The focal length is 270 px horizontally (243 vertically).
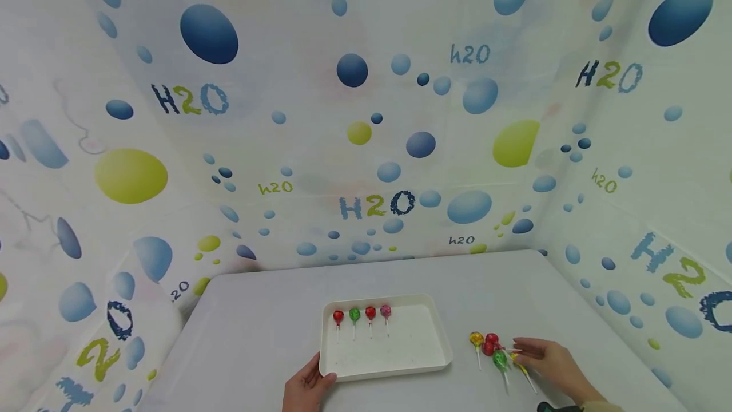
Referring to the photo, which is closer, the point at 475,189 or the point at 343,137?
the point at 343,137

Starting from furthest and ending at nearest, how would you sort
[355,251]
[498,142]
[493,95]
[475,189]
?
1. [355,251]
2. [475,189]
3. [498,142]
4. [493,95]

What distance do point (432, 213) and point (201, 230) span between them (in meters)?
0.619

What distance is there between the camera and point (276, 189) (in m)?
0.662

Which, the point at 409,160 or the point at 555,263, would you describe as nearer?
the point at 409,160

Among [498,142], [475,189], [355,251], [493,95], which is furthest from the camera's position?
[355,251]

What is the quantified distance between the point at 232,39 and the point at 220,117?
0.152 m

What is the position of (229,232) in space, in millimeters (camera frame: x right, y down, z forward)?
(-404, 85, 768)

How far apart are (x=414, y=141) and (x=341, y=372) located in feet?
1.865

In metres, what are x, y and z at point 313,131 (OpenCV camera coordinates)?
(-0.128, -0.173, 0.576)

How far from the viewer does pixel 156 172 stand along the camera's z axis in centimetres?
58.9

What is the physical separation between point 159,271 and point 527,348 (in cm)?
82.9

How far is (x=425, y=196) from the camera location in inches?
28.43

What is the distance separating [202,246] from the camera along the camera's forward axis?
2.447ft

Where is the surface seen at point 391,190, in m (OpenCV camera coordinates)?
(0.045, -0.042, 0.700)

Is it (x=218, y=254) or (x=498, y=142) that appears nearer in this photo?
(x=498, y=142)

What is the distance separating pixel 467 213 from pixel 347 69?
1.676ft

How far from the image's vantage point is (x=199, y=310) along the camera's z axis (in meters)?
0.695

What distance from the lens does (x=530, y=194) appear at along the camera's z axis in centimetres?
80.2

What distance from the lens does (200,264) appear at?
0.758m

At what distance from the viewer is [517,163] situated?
0.660 meters

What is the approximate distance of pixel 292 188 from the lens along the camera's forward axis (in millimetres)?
667

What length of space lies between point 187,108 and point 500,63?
0.607m
